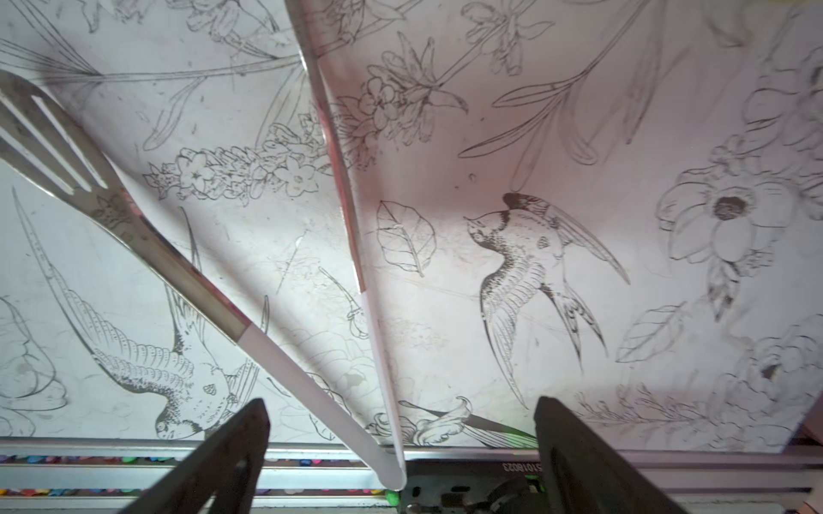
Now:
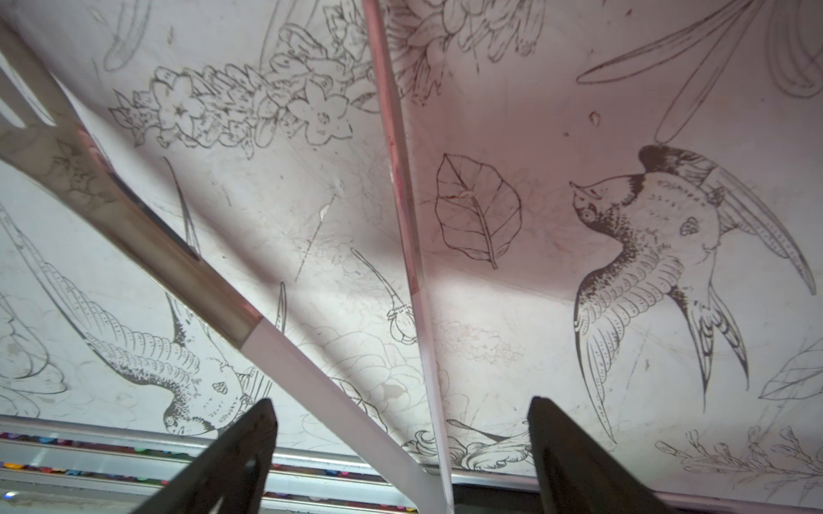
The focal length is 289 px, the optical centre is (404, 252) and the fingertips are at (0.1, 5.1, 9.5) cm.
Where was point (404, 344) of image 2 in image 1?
[361, 339]
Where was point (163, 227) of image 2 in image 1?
[178, 255]
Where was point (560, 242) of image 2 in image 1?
[463, 256]
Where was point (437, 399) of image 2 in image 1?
[387, 383]
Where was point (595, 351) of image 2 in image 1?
[499, 334]
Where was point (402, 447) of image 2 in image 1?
[365, 430]
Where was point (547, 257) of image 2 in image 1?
[456, 267]
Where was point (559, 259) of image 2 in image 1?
[464, 268]
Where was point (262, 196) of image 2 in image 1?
[253, 232]
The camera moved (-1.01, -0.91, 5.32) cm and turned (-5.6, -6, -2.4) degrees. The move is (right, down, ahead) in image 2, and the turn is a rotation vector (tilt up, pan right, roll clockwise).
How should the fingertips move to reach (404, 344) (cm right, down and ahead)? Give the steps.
Same point in image 1: (361, 339)
Lens distortion: small
Corrected for the turn = (361, 339) rotated by (5.6, 6, 2.4) degrees = (389, 307)
Disparity in y = 307 − 344 = -37 px
Pixels from centre = 307 − 252 = 55 px
Depth = (focal length × move down − pixels from centre × move ahead) / disparity = (289 × (-0.91) − 55 × 5.32) / (-37) = (-262.99 − 292.6) / (-37) = -555.59 / (-37) = 15.0 cm
Right of the camera ≈ 0.0 cm
Down from the camera ≈ 4.5 cm
From the fingertips = (right, down, depth) − fingertips = (0.0, 4.5, 15.0) − (0.1, 5.1, 9.5) = (-0.1, -0.6, 5.5) cm
Would the fingertips close on that exact spot? no
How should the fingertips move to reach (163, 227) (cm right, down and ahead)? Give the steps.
Same point in image 1: (178, 255)
Lens distortion: small
Corrected for the turn = (178, 255) rotated by (5.6, 6, 2.4) degrees = (223, 219)
Disparity in x = 223 − 163 = 60 px
Pixels from centre = 223 − 404 = -181 px
Depth = (focal length × move right − pixels from centre × move ahead) / disparity = (289 × (-1.01) − (-181) × 5.32) / 60 = (-291.89 − (-962.92)) / 60 = 671.03 / 60 = 11.2 cm
Right of the camera = (x − centre x) × depth / focal length = (163 − 404) × 11.2 / 289 = -9.3 cm
Down from the camera = (y − centre y) × depth / focal length = (227 − 252) × 11.2 / 289 = -1.0 cm
From the fingertips = (right, down, depth) − fingertips = (-9.3, -1.0, 11.2) − (0.1, 5.1, 9.5) = (-9.4, -6.1, 1.7) cm
Would the fingertips close on that exact spot? no
